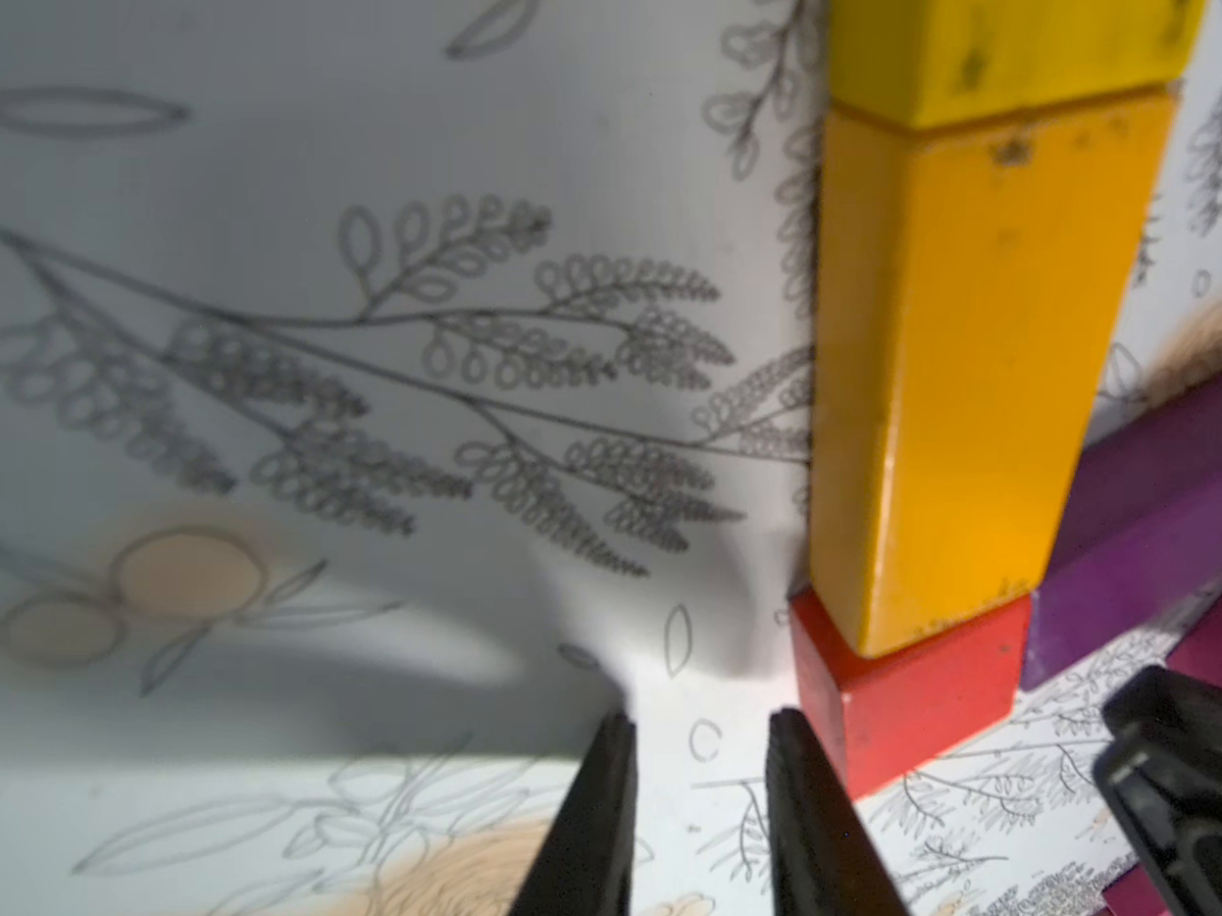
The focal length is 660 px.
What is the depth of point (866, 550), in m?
0.07
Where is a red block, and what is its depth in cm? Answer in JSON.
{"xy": [902, 705], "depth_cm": 9.0}
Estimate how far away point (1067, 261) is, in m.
0.06
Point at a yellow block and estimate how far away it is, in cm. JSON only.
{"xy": [981, 228], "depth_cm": 5.6}
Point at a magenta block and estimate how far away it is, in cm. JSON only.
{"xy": [1131, 897], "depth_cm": 24.9}
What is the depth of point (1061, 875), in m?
0.22
